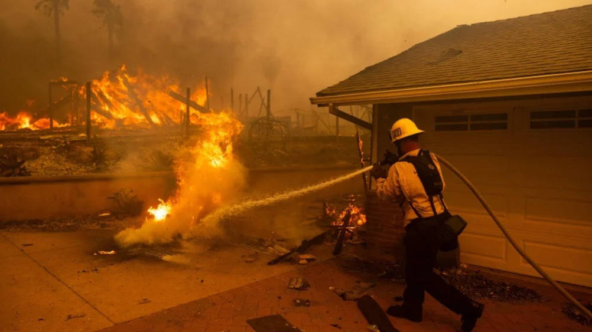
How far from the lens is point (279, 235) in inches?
345

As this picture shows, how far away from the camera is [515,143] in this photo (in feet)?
20.1

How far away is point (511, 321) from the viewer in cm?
465

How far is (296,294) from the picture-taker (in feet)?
17.5

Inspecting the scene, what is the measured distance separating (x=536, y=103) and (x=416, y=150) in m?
2.61

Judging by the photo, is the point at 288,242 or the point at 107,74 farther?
the point at 107,74

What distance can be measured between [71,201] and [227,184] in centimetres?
410

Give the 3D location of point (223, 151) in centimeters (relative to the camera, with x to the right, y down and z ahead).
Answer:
(-271, -52, 1475)

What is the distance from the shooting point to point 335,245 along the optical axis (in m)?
7.89

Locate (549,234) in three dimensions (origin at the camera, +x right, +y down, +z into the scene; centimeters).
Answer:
(368, 100, 589)

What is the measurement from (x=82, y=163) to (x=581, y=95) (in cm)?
1319

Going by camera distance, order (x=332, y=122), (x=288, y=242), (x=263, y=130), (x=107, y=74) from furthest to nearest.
(x=332, y=122), (x=107, y=74), (x=263, y=130), (x=288, y=242)

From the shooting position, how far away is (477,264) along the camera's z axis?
6.49 metres

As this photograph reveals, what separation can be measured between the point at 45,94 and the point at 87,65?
261 inches

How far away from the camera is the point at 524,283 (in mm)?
5817

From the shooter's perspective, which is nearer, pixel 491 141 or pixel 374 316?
pixel 374 316

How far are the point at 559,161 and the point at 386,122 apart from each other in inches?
103

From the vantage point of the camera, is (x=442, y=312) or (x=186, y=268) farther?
(x=186, y=268)

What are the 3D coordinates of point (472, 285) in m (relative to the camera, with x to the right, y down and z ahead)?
(2.52, 1.71, 5.75)

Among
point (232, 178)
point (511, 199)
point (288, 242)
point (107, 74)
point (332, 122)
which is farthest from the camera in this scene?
point (332, 122)

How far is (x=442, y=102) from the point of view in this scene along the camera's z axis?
263 inches

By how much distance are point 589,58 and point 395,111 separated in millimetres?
2780

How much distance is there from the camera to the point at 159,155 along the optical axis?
12.7 metres
